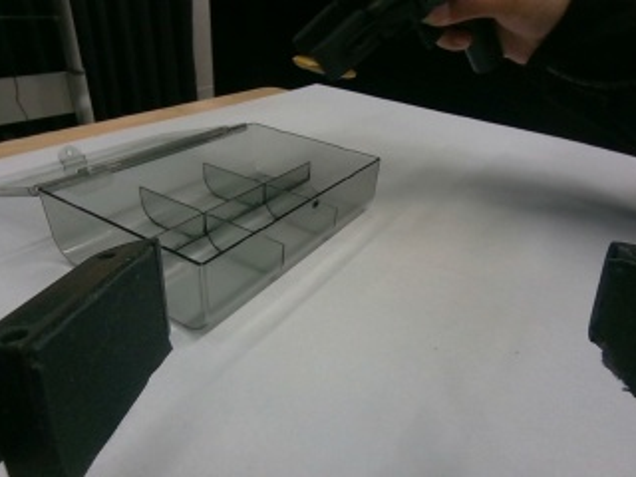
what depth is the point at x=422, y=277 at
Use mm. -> 274 mm
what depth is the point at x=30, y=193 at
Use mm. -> 326 mm
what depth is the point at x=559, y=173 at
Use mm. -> 451 mm
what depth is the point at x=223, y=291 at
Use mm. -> 218 mm
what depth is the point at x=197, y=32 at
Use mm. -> 1389 mm
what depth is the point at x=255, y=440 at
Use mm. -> 173 mm
